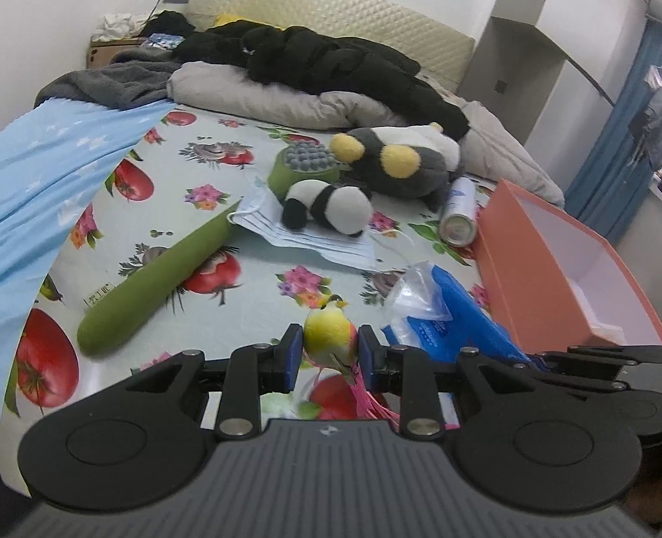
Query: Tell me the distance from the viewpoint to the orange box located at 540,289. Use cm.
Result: It's 29.6 centimetres away.
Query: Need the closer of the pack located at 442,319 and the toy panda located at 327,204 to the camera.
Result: The pack is the nearer one.
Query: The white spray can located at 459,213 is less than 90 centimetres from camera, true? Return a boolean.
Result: true
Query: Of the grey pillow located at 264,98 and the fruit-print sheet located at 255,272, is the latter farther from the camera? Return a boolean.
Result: false
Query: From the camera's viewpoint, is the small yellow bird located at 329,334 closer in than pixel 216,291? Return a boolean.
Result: true
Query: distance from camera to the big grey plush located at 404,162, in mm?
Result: Roughly 422 millimetres from the viewpoint.
